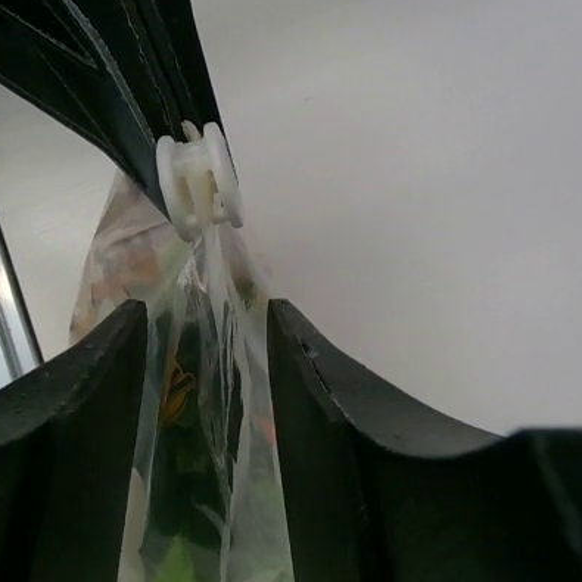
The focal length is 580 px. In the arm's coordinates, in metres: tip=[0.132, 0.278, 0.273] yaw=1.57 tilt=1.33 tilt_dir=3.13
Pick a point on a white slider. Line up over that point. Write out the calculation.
White slider: pixel (195, 168)
Spot straight below the gripper: (198, 434)
Gap right in the picture ≈ -0.003 m
Gap up in the picture ≈ 0.017 m
Picture right, in the arm's axes = (cos(yaw), sin(yaw)) = (cos(1.57), sin(1.57)) = (0.001, 1.000)
Picture up, in the arm's axes = (-sin(yaw), cos(yaw)) = (-1.000, 0.001)
Move = gap right × picture right + gap up × picture up = -0.003 × (0.001, 1.000) + 0.017 × (-1.000, 0.001) = (-0.017, -0.003) m
Goal = tip + move = (0.132, 0.278) + (-0.017, -0.003) = (0.115, 0.275) m
Length of the move = √((-0.017)² + (-0.003)²) = 0.017 m
Lined up before the move (within 0.02 m)? 0.017 < 0.02, so yes
